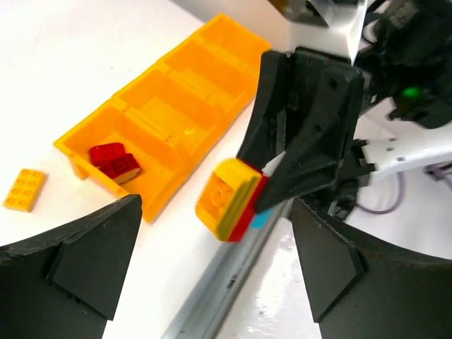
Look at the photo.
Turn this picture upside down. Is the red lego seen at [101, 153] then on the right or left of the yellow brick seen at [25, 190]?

Left

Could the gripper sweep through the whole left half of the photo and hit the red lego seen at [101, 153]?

Yes

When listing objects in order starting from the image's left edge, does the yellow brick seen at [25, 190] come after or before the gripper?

Before

